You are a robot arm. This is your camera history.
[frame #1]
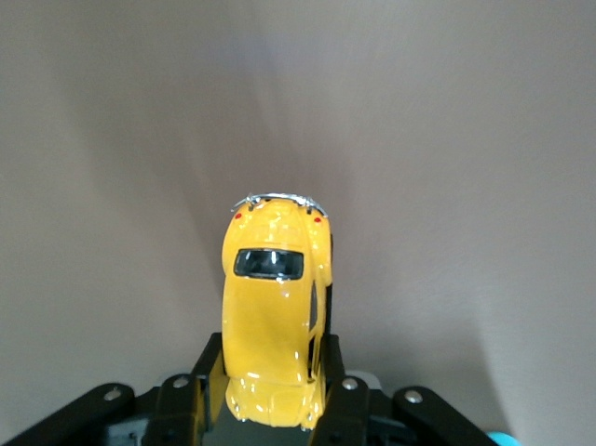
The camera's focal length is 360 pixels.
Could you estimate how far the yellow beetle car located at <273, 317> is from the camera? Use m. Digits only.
0.135

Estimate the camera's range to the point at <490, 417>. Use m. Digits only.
0.213

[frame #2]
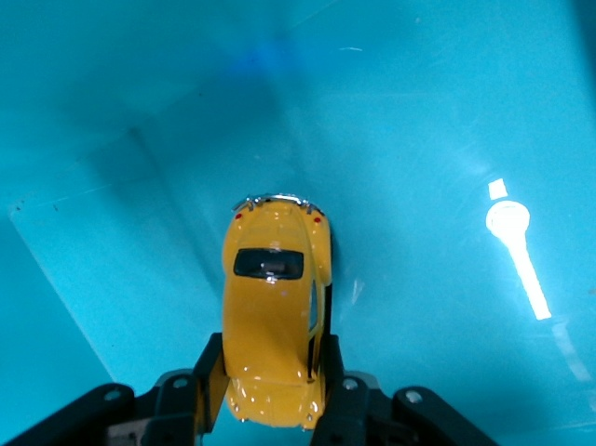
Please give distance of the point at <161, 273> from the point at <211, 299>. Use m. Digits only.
0.033

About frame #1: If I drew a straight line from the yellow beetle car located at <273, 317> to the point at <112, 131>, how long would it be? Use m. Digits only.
0.141

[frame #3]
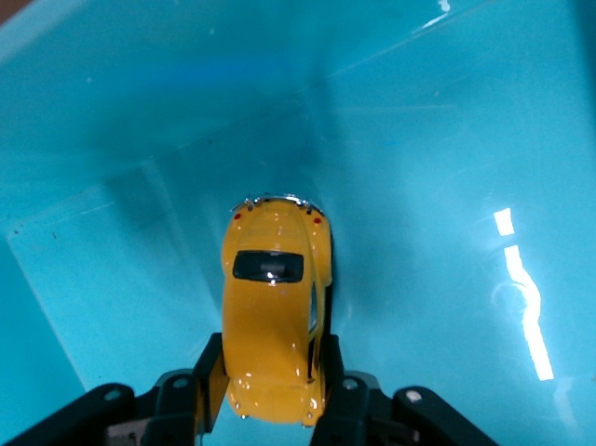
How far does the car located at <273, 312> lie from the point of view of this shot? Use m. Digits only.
0.134

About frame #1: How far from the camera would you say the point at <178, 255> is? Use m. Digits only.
0.209

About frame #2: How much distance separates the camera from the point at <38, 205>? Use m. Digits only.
0.206

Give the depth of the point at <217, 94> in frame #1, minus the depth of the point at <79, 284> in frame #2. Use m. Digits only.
-0.032

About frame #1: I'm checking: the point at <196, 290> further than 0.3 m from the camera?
No.

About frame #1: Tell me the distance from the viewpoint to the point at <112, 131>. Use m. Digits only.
0.197

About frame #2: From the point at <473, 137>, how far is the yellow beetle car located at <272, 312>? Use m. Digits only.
0.106

